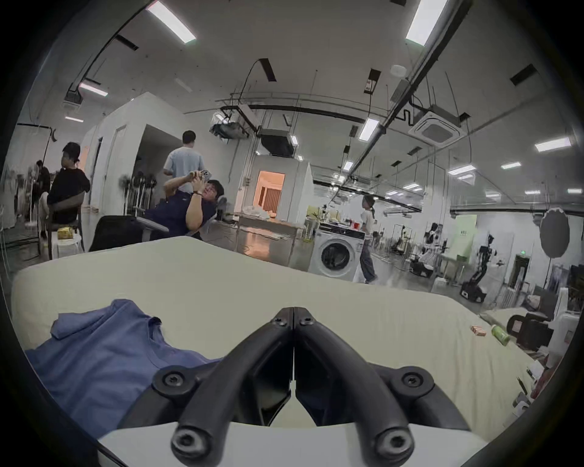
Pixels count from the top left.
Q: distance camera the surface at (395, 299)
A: Roughly 73.7 centimetres.
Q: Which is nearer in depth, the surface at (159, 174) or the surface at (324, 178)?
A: The surface at (159, 174).
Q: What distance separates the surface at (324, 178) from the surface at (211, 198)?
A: Roughly 813.8 centimetres.
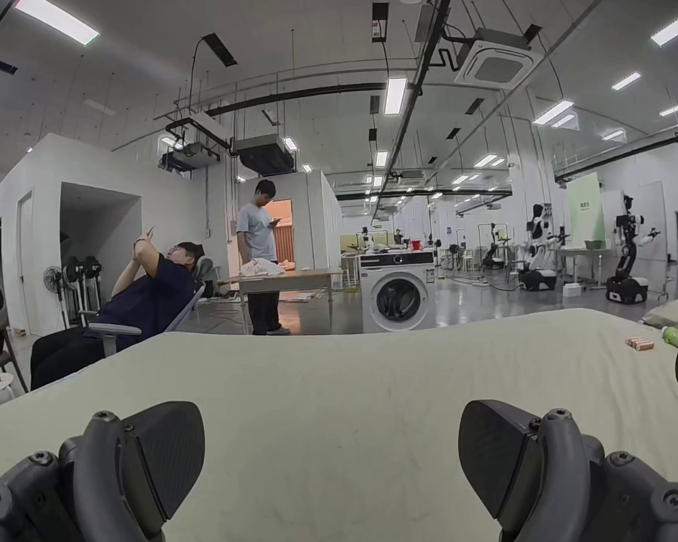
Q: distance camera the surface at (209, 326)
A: Roughly 344.1 centimetres.
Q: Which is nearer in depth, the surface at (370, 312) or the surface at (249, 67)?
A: The surface at (370, 312).
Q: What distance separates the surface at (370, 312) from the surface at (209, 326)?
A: Roughly 246.0 centimetres.
